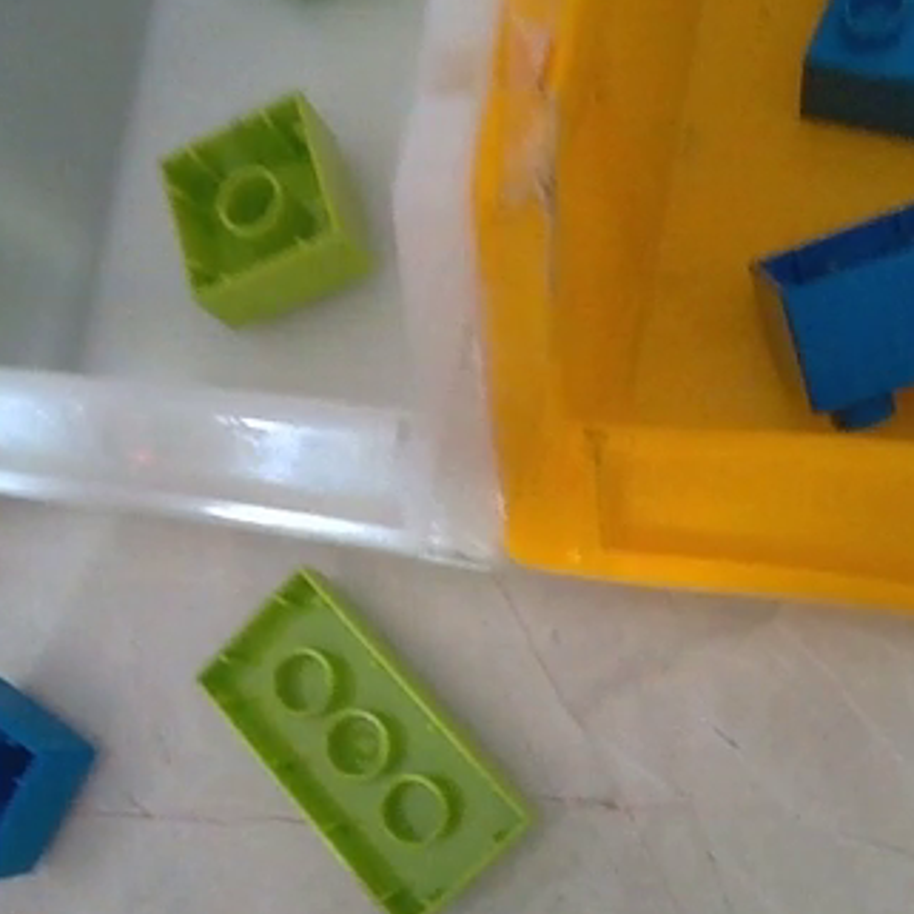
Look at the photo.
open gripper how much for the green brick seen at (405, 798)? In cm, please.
3.2 centimetres
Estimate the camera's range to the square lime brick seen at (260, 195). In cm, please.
21.5 centimetres
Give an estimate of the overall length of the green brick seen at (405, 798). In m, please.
0.063 metres
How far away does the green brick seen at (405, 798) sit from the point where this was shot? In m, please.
0.204 metres
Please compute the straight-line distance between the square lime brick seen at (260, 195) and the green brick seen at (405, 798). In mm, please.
118 millimetres
